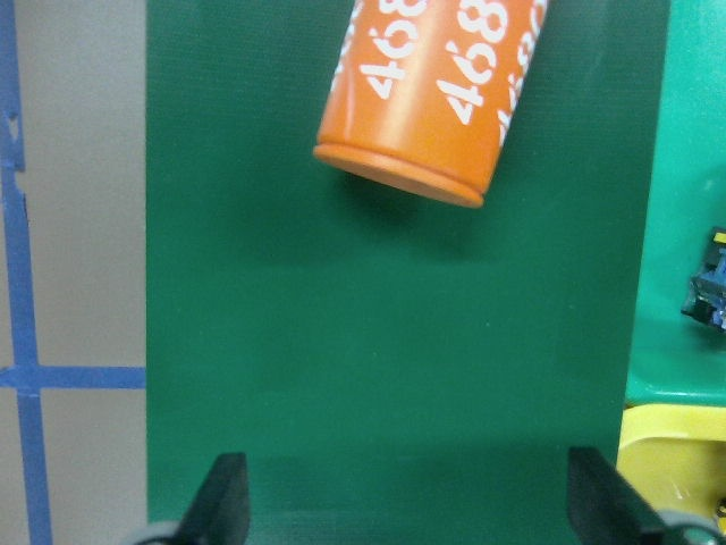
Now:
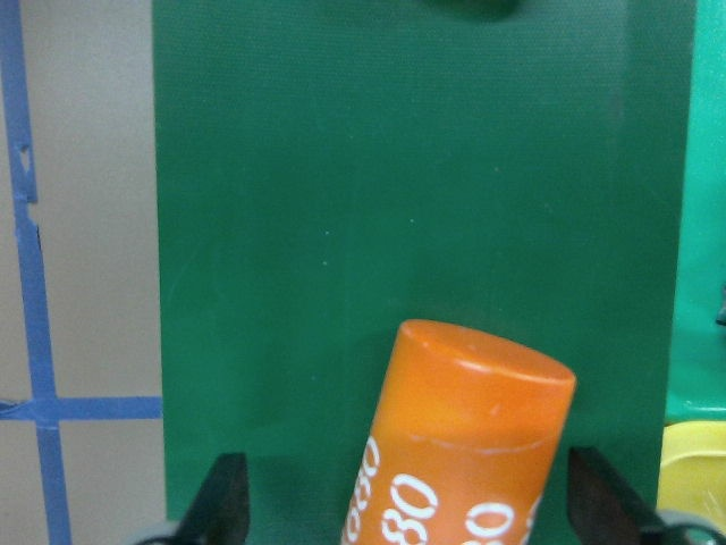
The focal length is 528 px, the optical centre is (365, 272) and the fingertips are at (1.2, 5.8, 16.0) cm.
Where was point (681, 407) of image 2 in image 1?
[643, 390]
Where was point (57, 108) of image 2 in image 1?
[47, 78]
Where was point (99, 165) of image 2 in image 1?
[88, 136]
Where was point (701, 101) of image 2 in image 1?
[674, 95]
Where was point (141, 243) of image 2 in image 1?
[128, 216]
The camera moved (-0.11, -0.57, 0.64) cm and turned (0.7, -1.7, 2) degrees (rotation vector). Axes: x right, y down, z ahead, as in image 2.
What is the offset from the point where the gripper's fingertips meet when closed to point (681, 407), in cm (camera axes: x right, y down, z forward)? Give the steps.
Match in image 1: (643, 390)
Lens distortion: small
With the camera's turn undone = (643, 390) rotated by (-0.7, 1.7, -2) degrees = (668, 389)
Disparity in y = 389 - 407 = -18 px
Pixels from centre = 389 - 272 = 117 px
Depth = (focal length · move down - pixels from centre · move ahead) / disparity = (528 · (-0.57) - 117 · 0.64) / (-18) = (-300.96 - 74.88) / (-18) = -375.84 / (-18) = 20.9 cm
Right of the camera = (x - centre x) · depth / focal length = (681 - 365) · 20.9 / 528 = 12.5 cm
Down from the camera = (y - centre y) · depth / focal length = (407 - 272) · 20.9 / 528 = 5.3 cm
Offset = (right, down, depth) - fingertips = (12.5, 5.3, 20.9) - (1.2, 5.8, 16.0) = (11.3, -0.5, 4.9) cm
Would the fingertips close on that exact spot? no
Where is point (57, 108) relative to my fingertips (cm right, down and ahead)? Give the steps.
Match in image 1: (47, 78)
Lens distortion: small
With the camera's turn undone = (47, 78) rotated by (-0.7, 1.7, -2) degrees = (63, 99)
Disparity in y = 99 - 108 = -9 px, too small to triangulate
Depth by eye ≈ 21.1 cm
Right of the camera = (x - centre x) · depth / focal length = (57 - 365) · 21.1 / 528 = -12.3 cm
Down from the camera = (y - centre y) · depth / focal length = (108 - 272) · 21.1 / 528 = -6.6 cm
Offset = (right, down, depth) - fingertips = (-12.3, -6.6, 21.1) - (1.2, 5.8, 16.0) = (-13.5, -12.4, 5.1) cm
Would the fingertips close on that exact spot? no
